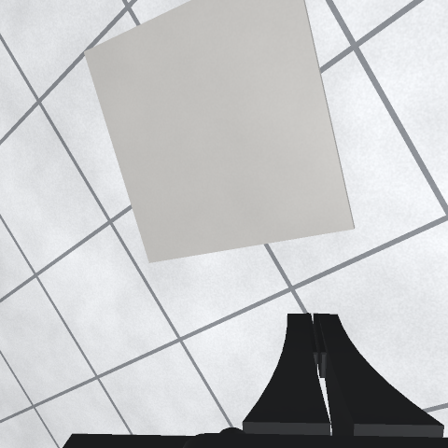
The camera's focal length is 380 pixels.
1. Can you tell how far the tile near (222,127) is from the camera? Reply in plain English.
From the lens, the tile near (222,127) is about 12.9 cm away.
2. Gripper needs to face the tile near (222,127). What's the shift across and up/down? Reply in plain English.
To aim the arm at the tile near (222,127), jog it 3.0 cm left and 5.9 cm up.
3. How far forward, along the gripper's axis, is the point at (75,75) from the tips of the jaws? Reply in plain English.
Looking down the gripper's axis, the fingertips are behind the point at (75,75) by 4.6 cm.
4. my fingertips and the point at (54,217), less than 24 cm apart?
yes
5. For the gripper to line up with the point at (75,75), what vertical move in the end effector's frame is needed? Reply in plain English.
The vertical component of the point at (75,75)'s offset from the gripper axis, in the wrist image, is 7.9 cm up.
